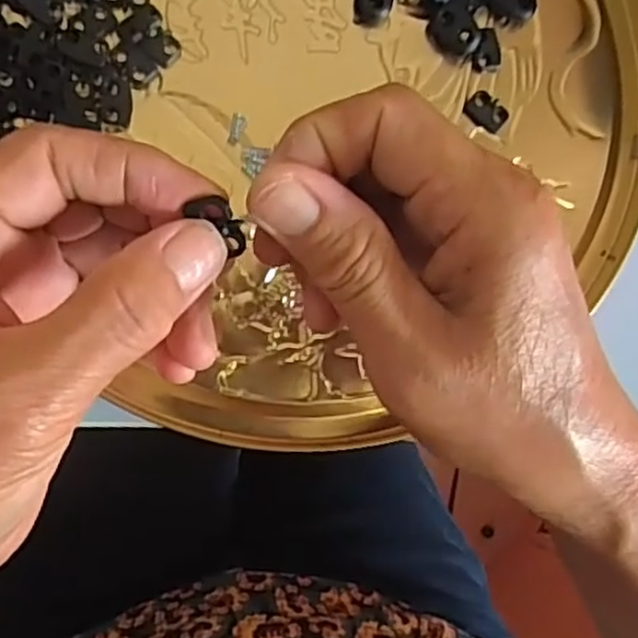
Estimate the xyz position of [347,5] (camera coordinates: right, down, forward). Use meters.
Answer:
(0.012, -0.132, 0.311)

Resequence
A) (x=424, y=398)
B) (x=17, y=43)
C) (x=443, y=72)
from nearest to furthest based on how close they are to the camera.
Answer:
(x=424, y=398) < (x=17, y=43) < (x=443, y=72)

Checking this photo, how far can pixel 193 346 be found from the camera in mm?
200

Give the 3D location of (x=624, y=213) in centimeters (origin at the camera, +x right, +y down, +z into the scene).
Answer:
(13.2, -4.6, 31.9)

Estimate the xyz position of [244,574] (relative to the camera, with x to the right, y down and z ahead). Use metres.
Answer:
(-0.036, 0.125, 0.358)

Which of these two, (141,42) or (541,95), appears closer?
(141,42)

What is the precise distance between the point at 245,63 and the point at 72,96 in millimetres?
70

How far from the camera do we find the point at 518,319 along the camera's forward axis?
0.18 meters

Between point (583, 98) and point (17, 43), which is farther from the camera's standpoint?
point (583, 98)

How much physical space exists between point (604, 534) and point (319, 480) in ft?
0.81

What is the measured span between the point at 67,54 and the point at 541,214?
0.20 metres

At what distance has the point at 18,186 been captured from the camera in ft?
0.58

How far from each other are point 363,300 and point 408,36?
173 mm

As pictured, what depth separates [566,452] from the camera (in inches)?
7.41

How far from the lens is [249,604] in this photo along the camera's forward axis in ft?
1.11

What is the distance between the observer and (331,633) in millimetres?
330

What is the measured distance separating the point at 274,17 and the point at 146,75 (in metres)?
0.06

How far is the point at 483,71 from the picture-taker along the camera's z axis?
1.036 feet

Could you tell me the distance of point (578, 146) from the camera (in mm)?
322

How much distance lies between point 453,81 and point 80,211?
18.0 centimetres

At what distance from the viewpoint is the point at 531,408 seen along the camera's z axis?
0.18 m

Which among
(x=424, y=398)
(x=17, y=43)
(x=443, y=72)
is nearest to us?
(x=424, y=398)

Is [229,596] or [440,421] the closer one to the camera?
[440,421]
